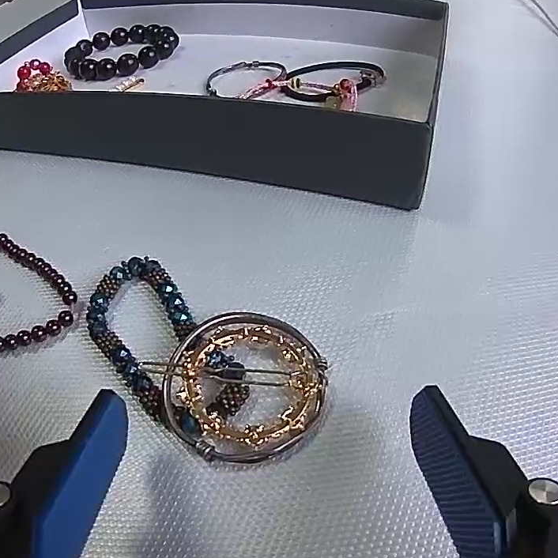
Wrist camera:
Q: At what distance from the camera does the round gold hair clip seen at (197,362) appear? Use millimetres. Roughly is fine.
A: 141
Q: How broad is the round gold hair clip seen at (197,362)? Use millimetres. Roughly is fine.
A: 47
